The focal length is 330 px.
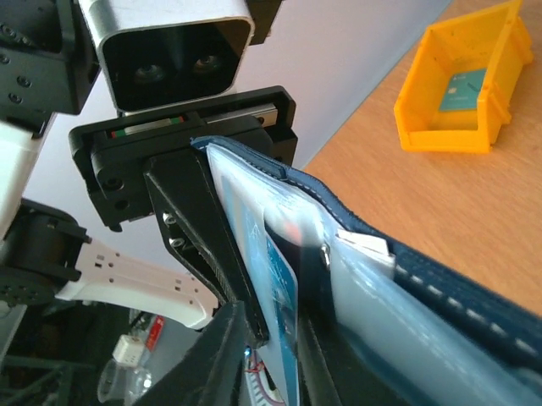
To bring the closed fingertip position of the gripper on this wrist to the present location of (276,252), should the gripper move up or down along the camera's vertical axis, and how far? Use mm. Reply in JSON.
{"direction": "up", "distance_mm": 20}

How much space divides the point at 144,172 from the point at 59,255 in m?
0.294

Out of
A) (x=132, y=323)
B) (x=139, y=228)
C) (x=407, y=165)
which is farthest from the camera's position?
(x=132, y=323)

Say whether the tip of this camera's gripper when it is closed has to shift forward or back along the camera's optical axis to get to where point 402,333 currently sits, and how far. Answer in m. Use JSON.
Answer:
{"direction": "back", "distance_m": 0.039}

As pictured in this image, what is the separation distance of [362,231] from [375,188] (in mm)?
499

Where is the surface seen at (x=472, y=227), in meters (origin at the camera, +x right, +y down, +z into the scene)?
(0.247, 0.033, 0.400)

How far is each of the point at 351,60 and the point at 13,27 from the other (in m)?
0.613

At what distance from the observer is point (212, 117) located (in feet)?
0.490

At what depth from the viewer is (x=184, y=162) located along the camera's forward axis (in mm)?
129

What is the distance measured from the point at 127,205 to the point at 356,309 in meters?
0.125

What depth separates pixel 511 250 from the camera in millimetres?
360

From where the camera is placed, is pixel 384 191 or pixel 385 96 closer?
pixel 384 191

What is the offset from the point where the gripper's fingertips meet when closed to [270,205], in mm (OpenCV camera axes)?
(0, -33, -9)

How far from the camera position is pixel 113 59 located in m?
0.102

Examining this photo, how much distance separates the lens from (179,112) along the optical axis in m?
0.141

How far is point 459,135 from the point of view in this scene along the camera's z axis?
413 millimetres

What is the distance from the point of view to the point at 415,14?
64.1 cm

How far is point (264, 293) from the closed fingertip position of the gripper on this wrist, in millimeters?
10

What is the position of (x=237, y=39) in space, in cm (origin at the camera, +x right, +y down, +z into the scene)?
(-1.0, -5.2, 10.7)

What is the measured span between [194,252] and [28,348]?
4.009 metres

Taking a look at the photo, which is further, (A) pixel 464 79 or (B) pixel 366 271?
(A) pixel 464 79

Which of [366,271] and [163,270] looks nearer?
[366,271]

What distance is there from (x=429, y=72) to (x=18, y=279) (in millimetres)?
570

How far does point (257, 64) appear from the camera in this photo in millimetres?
619

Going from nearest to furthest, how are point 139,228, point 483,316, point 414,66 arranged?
point 483,316 → point 414,66 → point 139,228

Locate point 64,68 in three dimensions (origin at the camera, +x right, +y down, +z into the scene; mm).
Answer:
(-106, -68, 171)

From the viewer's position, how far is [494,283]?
36.0cm
